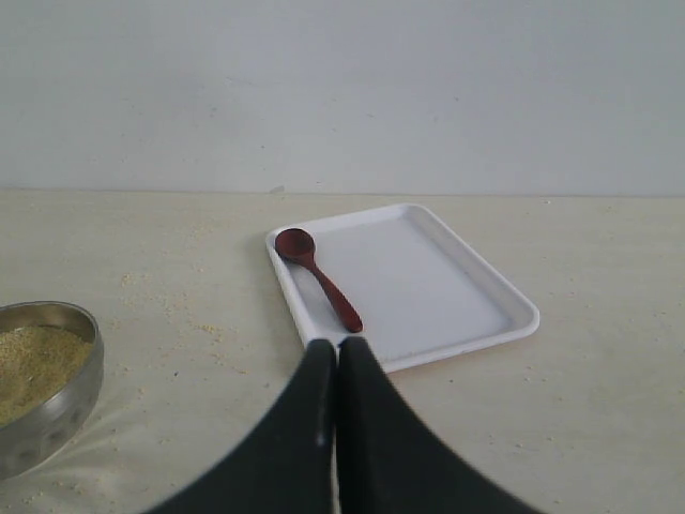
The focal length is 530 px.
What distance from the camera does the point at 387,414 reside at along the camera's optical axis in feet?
0.276

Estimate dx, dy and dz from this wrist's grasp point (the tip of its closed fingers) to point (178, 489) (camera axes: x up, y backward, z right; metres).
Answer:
(-0.126, -0.209, -0.100)

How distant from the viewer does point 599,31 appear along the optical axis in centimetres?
55.9

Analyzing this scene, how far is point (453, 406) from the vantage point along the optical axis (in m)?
0.375

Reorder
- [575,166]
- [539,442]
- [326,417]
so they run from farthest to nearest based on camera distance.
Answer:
1. [575,166]
2. [539,442]
3. [326,417]

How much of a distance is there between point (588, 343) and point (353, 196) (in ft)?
1.168

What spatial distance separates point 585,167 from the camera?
2.102 feet

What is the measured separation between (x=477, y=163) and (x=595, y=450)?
0.392 metres

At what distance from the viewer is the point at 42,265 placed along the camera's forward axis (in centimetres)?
58.5

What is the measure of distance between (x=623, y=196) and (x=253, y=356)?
0.494m

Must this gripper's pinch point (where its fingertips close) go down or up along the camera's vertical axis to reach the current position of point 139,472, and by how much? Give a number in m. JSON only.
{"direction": "down", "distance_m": 0.121}

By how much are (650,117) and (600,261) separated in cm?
19.5

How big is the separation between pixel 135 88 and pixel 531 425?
0.593 meters

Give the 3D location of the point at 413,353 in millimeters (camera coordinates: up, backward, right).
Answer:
(-96, -423, 59)

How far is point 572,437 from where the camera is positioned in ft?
1.139

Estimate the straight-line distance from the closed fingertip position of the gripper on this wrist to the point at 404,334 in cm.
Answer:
33.3

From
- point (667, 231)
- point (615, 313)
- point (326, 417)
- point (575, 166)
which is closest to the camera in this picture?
point (326, 417)

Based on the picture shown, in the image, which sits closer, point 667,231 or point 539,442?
point 539,442

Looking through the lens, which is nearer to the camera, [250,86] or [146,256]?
[146,256]

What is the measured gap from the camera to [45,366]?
38.3cm

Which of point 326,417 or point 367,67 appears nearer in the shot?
point 326,417

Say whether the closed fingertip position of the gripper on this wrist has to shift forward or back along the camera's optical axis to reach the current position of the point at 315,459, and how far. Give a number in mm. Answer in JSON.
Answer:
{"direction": "back", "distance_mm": 49}

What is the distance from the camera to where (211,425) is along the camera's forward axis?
372 mm

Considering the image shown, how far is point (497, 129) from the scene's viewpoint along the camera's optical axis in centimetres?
63.2

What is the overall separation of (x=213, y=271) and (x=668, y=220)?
0.502 metres

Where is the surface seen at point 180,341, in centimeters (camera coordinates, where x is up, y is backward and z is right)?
(-9.1, -45.5, -13.8)

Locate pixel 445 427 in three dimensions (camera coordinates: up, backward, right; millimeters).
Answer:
(-131, -359, 71)
